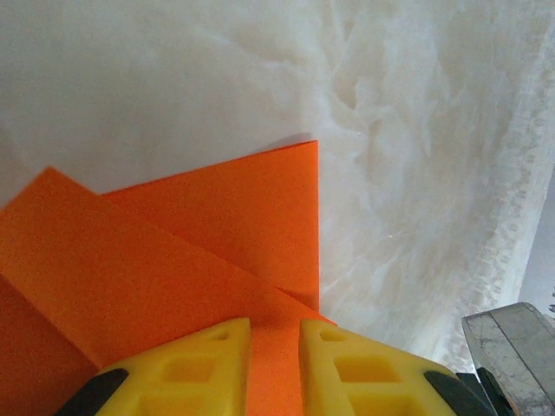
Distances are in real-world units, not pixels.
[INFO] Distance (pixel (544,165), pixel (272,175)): 47.4 centimeters
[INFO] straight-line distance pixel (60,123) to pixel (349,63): 8.1 centimeters
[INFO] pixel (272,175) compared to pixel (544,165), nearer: pixel (272,175)
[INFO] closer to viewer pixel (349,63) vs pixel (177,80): pixel (177,80)
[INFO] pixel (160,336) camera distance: 7.4 centimeters
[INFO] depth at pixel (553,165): 48.3 centimeters
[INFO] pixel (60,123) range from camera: 5.4 centimeters
